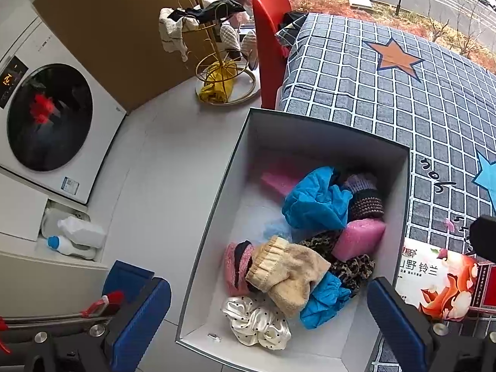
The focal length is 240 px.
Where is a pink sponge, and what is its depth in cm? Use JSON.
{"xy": [362, 239], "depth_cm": 24.0}
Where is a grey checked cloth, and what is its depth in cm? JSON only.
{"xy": [427, 105], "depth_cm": 28.3}
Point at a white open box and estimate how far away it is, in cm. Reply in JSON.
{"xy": [213, 227], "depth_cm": 24.4}
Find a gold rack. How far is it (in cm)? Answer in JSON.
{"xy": [215, 54], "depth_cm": 96.3}
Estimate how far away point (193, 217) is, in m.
0.87
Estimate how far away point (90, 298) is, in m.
0.77
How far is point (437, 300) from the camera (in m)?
0.22
